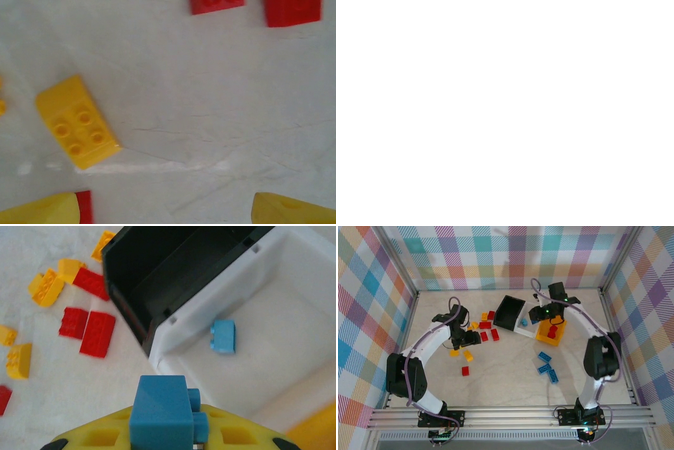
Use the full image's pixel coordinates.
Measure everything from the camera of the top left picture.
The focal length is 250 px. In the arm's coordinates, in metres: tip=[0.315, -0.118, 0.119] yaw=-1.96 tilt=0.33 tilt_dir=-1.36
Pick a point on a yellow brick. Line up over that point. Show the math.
Yellow brick: at (77, 121)
Going straight down, the gripper lands at: (127, 123)
Gap right in the picture: about -0.034 m
Gap up in the picture: about 0.011 m
Picture right, in the arm's axes = (cos(yaw), sin(yaw)) = (cos(-1.96), sin(-1.96)) = (-0.379, -0.925)
Picture up, in the arm's axes = (-sin(yaw), cos(yaw)) = (0.925, -0.379)
Move = gap right * picture right + gap up * picture up = -0.034 * (-0.379, -0.925) + 0.011 * (0.925, -0.379) = (0.023, 0.027) m
New position = tip + move = (0.315, -0.118) + (0.023, 0.027) = (0.338, -0.091) m
Length of the move = sqrt(0.023^2 + 0.027^2) = 0.035 m
Already lined up (within 0.02 m)? 0.035 >= 0.02, so no
